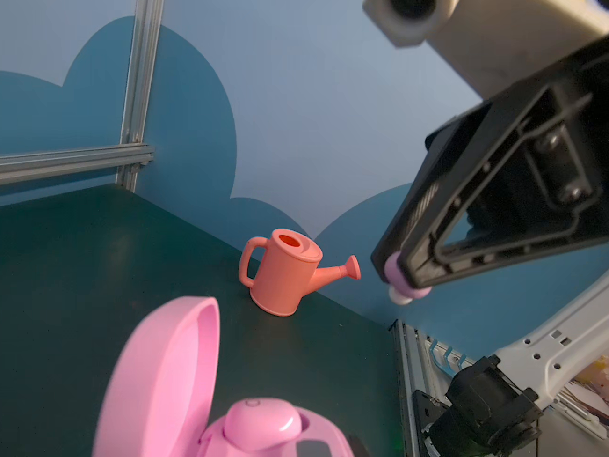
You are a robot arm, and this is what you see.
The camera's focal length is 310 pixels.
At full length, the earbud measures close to 21 mm.
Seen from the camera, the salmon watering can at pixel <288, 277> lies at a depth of 503 mm.
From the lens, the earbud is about 85 mm away.
